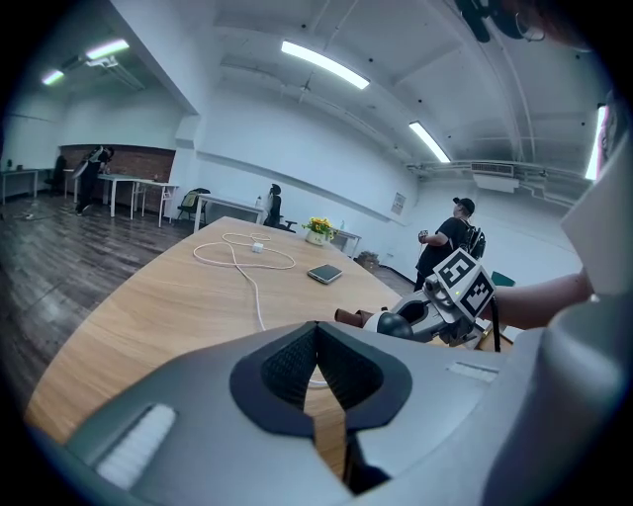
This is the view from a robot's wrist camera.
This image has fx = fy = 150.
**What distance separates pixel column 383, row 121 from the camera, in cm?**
241.0 centimetres.

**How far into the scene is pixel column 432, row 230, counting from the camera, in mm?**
3353 millimetres.

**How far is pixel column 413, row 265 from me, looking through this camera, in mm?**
3664 millimetres.

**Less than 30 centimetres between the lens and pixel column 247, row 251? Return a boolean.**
False

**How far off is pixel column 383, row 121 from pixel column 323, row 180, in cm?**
186.2 centimetres.

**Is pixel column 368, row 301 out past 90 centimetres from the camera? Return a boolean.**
False

